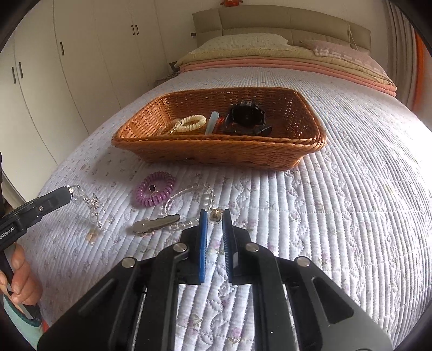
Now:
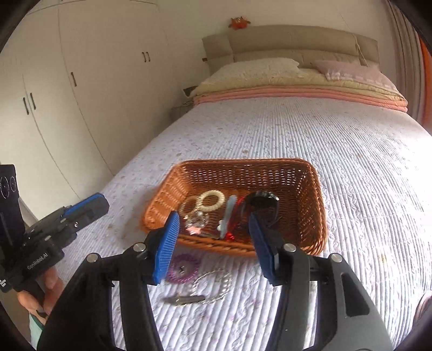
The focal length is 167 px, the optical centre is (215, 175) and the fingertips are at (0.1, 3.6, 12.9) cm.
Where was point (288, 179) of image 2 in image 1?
[274, 107]
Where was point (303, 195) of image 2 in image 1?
[291, 116]
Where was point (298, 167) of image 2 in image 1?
[284, 94]
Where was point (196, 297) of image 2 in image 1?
[168, 218]
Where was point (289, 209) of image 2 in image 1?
[277, 131]
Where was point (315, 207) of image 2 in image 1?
[307, 117]
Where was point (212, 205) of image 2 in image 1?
[193, 124]
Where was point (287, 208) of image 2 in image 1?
[275, 129]
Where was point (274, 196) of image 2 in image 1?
[260, 109]
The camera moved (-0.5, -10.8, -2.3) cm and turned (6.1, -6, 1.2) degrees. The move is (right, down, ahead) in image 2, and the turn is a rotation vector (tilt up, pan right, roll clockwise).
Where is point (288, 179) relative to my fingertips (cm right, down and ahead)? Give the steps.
Same point in image 1: (274, 107)
Lens distortion: too large to triangulate
Depth ≈ 30.2 cm
Right of the camera ≈ 14.1 cm
Down from the camera ≈ 0.8 cm
From the fingertips = (right, down, depth) - fingertips = (14.1, 0.8, 30.2) - (0.1, 3.6, 12.9) = (14.0, -2.8, 17.3) cm
Would the fingertips close on that exact spot? no
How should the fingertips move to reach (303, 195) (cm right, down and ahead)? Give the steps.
Same point in image 1: (291, 116)
Lens distortion: too large to triangulate
Depth ≈ 26.7 cm
Right of the camera ≈ 15.6 cm
Down from the camera ≈ 3.5 cm
From the fingertips = (right, down, depth) - fingertips = (15.6, 3.5, 26.7) - (0.1, 3.6, 12.9) = (15.5, -0.1, 13.8) cm
Would the fingertips close on that exact spot? no
